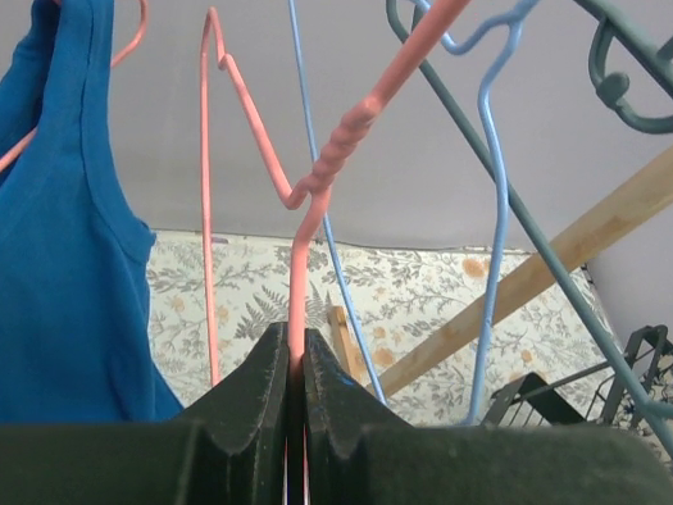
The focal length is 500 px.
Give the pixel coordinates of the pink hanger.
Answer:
(335, 163)

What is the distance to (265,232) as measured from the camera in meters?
0.747

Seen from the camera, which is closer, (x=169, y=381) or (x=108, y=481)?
(x=108, y=481)

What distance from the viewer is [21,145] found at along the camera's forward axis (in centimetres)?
23.6

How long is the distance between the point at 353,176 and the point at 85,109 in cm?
45.5

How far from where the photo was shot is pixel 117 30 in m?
0.455

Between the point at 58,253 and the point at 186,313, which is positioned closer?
the point at 58,253

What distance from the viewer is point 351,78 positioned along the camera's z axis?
1.815 feet

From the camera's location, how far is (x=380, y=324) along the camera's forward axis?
28.63 inches

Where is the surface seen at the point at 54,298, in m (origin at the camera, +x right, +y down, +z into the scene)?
(-0.184, 0.029, 0.313)

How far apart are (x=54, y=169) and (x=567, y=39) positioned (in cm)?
52.5

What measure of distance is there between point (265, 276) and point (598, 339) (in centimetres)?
50.0

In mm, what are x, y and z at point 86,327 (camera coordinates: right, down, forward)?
(-184, 55, 355)

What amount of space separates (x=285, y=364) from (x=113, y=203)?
9.76 inches

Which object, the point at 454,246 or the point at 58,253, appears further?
the point at 454,246

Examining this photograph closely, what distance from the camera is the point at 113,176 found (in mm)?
306

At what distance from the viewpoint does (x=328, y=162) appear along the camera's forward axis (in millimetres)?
102

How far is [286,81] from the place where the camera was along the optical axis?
1.781ft
